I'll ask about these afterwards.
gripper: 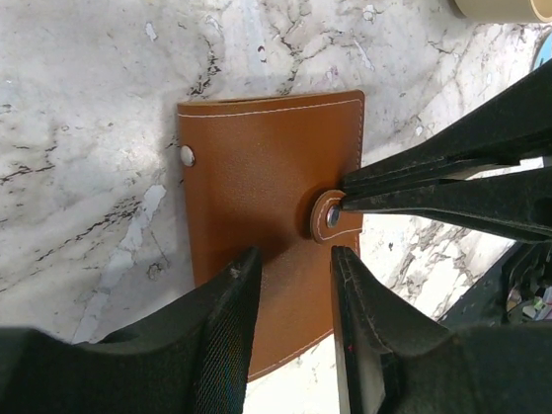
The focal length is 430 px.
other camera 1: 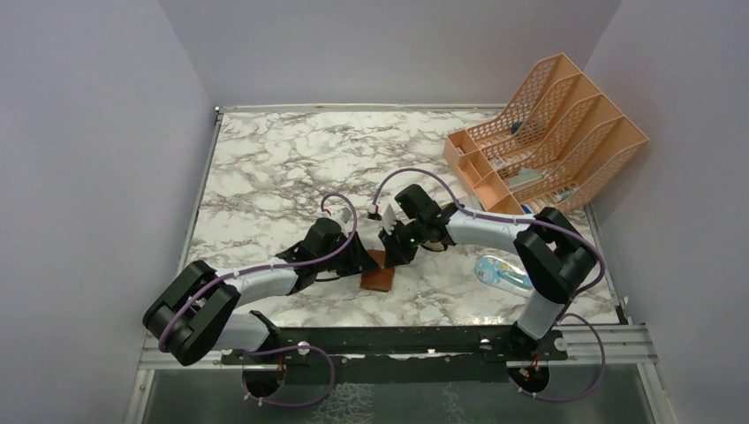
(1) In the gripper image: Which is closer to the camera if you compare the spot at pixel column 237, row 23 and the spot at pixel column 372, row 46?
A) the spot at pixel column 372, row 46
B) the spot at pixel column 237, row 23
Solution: B
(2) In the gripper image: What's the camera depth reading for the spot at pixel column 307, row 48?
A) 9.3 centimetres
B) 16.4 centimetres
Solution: B
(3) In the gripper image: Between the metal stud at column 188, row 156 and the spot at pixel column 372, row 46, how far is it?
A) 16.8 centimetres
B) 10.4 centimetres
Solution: B
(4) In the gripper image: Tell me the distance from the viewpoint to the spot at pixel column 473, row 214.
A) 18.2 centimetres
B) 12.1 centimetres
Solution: B
